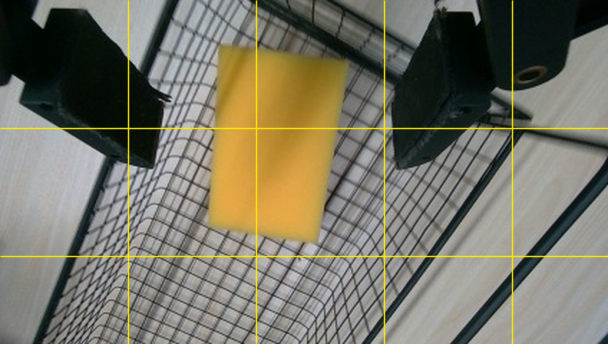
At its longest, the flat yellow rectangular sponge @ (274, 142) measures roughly 0.104 metres.
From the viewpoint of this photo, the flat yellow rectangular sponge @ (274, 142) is 0.171 metres away.
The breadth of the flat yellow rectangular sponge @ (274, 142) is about 0.066 metres.
